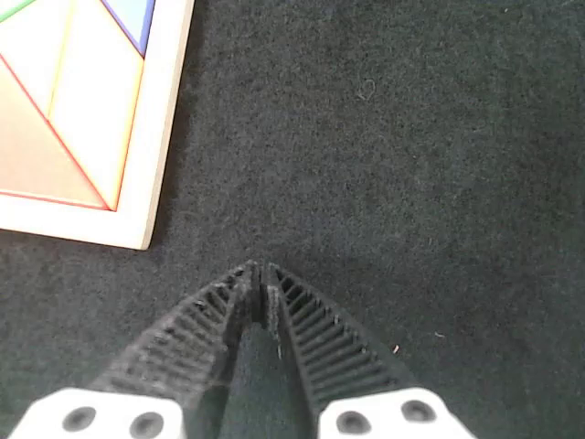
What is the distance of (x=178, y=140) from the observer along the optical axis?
0.135m

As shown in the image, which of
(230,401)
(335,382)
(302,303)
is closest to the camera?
(335,382)

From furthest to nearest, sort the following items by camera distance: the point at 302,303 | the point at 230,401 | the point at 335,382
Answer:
the point at 230,401, the point at 302,303, the point at 335,382

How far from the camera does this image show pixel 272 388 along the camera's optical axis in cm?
13.1

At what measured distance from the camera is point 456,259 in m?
0.136

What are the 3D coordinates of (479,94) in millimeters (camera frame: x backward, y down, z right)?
(-140, -40, 64)

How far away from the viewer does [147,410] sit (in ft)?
0.233

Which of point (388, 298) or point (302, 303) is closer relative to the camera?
point (302, 303)

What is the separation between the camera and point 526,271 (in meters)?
0.137

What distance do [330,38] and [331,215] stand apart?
5.9 cm

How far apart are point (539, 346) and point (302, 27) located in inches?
5.13

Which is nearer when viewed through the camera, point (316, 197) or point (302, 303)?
point (302, 303)

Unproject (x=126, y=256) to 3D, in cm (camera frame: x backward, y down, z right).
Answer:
(-13.2, 1.4, -5.1)

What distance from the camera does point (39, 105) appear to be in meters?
0.131

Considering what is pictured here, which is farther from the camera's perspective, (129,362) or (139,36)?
(139,36)

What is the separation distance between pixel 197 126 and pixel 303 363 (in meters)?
0.083

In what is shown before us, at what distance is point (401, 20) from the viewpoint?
140 millimetres

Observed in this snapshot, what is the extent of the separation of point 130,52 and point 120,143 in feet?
0.098

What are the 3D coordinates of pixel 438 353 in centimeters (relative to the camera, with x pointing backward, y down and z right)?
(-13.4, 4.5, 4.9)

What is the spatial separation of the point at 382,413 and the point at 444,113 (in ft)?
0.333

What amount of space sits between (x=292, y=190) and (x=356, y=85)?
4.1cm

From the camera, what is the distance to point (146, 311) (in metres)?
0.131

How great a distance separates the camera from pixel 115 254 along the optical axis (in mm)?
132
